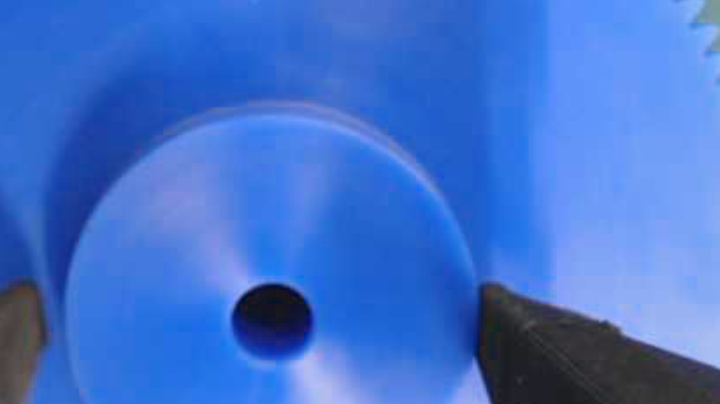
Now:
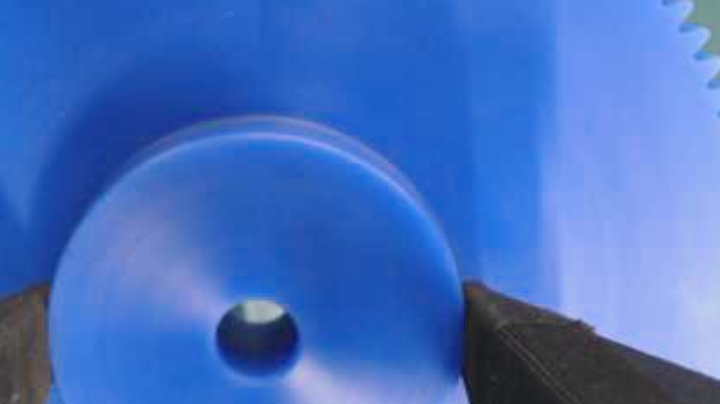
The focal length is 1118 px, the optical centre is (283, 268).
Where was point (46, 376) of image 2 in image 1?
moved
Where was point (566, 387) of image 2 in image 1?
on the gripper
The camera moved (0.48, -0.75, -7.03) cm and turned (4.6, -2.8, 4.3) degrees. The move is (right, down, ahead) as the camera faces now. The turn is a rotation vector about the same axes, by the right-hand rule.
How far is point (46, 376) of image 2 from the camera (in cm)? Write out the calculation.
In image 1: it moved, so can't triangulate
Depth by eye ~ 15.9 cm
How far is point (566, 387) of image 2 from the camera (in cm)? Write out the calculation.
In image 1: it moves with the camera, so can't triangulate
Depth by eye ~ 11.6 cm
